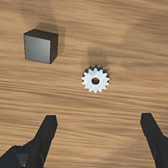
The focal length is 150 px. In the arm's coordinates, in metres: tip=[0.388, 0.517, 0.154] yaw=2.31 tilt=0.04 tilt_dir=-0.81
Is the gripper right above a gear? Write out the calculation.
Gear: pixel (93, 83)
Where the gripper would land: (100, 81)
Error right in the image ≈ -0.011 m
Error up in the image ≈ -0.006 m
Image right, in the arm's axes = (cos(yaw), sin(yaw)) = (cos(2.31), sin(2.31)) = (-0.674, 0.739)
Image up, in the arm's axes = (-sin(yaw), cos(yaw)) = (-0.739, -0.674)
Move = error right · image right + error up · image up = -0.011 · (-0.674, 0.739) + (-0.006) · (-0.739, -0.674) = (0.012, -0.004) m
New position = tip + move = (0.388, 0.517) + (0.012, -0.004) = (0.400, 0.513) m
Distance to move = √(0.012² + (-0.004)²) = 0.013 m
Lined up (within 0.02 m)? 0.013 < 0.02, so yes
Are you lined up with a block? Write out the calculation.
Block: pixel (40, 46)
Where the gripper would land: (100, 81)
Error right in the image ≈ -0.070 m
Error up in the image ≈ 0.057 m
Image right, in the arm's axes = (cos(yaw), sin(yaw)) = (cos(2.31), sin(2.31)) = (-0.674, 0.739)
Image up, in the arm's axes = (-sin(yaw), cos(yaw)) = (-0.739, -0.674)
Move = error right · image right + error up · image up = -0.070 · (-0.674, 0.739) + 0.057 · (-0.739, -0.674) = (0.005, -0.090) m
New position = tip + move = (0.388, 0.517) + (0.005, -0.090) = (0.393, 0.427) m
Distance to move = √(0.005² + (-0.090)²) = 0.090 m
Lined up (within 0.02 m)? 0.090 ≥ 0.02, so no
